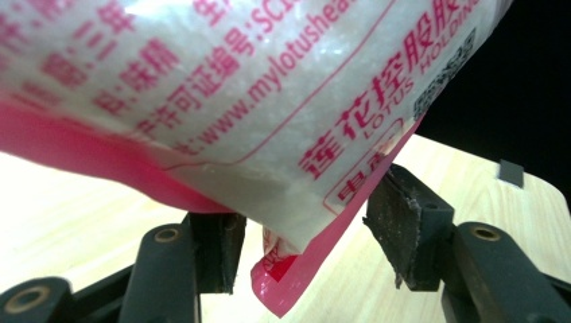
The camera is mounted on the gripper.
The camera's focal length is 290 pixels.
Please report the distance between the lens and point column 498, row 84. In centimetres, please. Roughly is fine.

36 centimetres

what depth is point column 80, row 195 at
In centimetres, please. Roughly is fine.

19 centimetres

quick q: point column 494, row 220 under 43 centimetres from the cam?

Yes

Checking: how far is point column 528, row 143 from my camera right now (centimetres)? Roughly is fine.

36 centimetres

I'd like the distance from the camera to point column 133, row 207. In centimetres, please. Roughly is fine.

19 centimetres

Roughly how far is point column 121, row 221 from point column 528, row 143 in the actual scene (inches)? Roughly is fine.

17 inches

